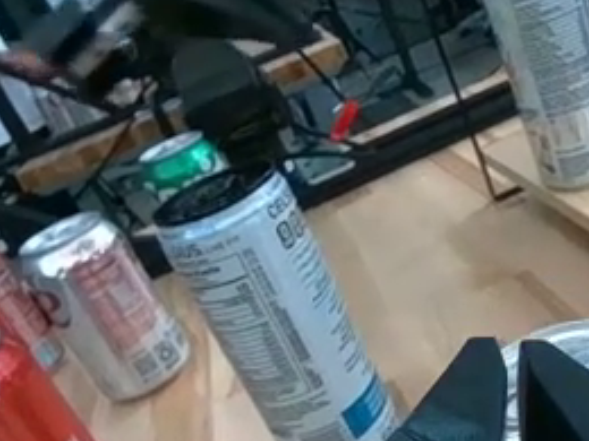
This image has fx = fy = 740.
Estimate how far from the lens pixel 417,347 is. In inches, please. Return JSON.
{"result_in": 15.4}

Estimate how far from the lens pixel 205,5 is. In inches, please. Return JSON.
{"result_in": 15.5}

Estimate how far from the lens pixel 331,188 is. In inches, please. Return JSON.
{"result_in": 28.1}

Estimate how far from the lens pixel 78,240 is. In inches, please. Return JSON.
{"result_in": 22.1}

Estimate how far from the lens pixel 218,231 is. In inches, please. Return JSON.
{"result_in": 11.9}

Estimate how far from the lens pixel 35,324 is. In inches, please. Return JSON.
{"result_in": 27.1}

